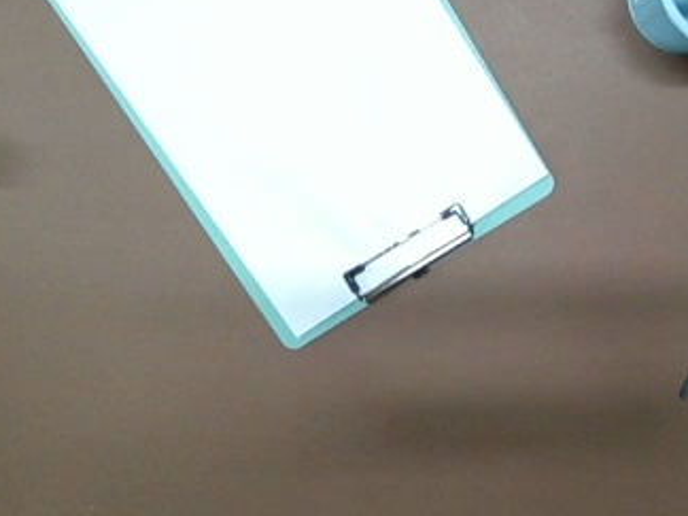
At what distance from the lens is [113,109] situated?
58.8cm

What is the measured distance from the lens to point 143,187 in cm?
59.3

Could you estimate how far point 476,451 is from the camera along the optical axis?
0.586 meters

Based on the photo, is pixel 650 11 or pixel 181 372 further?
pixel 181 372

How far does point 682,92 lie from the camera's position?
0.527 meters

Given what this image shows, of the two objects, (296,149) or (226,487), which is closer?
(296,149)

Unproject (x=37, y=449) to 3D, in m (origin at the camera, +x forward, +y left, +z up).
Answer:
(0.637, 0.226, -0.143)

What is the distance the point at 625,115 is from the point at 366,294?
8.37 inches

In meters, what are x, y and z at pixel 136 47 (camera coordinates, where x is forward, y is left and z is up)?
(0.578, 0.135, 0.138)

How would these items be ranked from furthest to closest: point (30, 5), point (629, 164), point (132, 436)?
point (132, 436) → point (30, 5) → point (629, 164)

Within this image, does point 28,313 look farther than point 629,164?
Yes

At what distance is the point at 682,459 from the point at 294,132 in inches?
14.17

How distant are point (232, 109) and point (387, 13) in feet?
0.398

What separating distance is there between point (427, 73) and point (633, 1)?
138 millimetres

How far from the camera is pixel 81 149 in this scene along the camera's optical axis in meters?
0.596

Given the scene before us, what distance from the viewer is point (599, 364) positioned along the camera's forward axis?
56.2cm

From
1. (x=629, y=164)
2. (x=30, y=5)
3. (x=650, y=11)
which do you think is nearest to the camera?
(x=650, y=11)

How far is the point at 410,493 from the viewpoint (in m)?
0.599

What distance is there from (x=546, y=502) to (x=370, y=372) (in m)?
0.162

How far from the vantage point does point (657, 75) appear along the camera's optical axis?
20.78 inches

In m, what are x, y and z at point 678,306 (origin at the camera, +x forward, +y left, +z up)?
(0.547, -0.233, -0.033)

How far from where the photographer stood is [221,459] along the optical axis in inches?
24.27

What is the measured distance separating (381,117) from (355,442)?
0.233 metres
